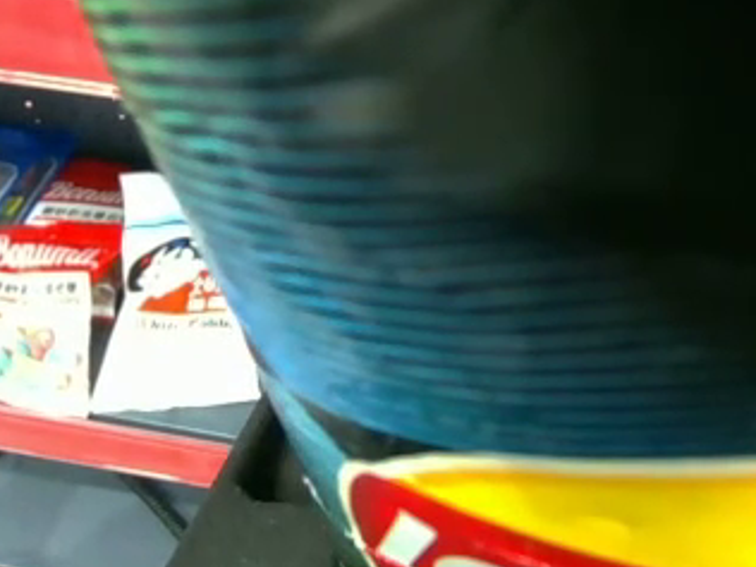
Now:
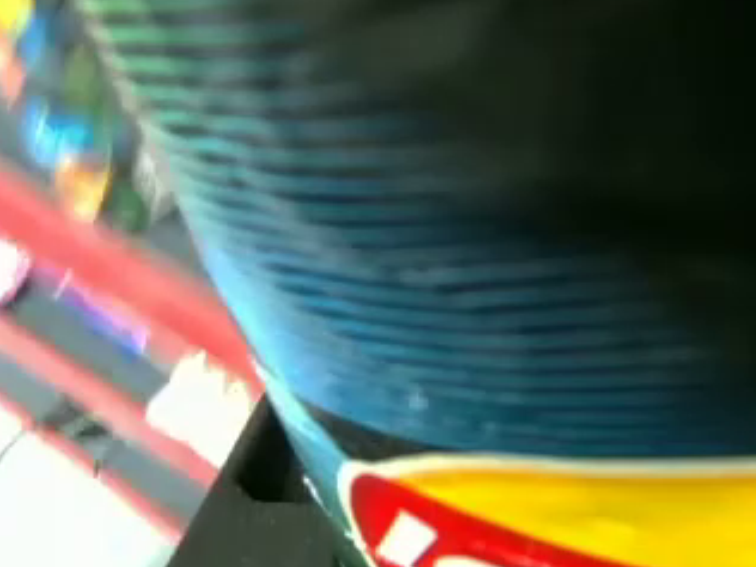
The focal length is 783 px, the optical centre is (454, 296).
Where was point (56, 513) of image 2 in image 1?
out of view
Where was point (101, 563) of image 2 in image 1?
out of view
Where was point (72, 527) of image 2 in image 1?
out of view
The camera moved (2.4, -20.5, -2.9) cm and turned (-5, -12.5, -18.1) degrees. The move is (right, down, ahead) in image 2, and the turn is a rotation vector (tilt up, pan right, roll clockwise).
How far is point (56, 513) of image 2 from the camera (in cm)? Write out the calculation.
Same point in image 1: out of view, so can't triangulate
Depth: about 115.9 cm
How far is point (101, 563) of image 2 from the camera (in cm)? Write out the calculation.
Same point in image 1: out of view, so can't triangulate
Depth: about 112.4 cm
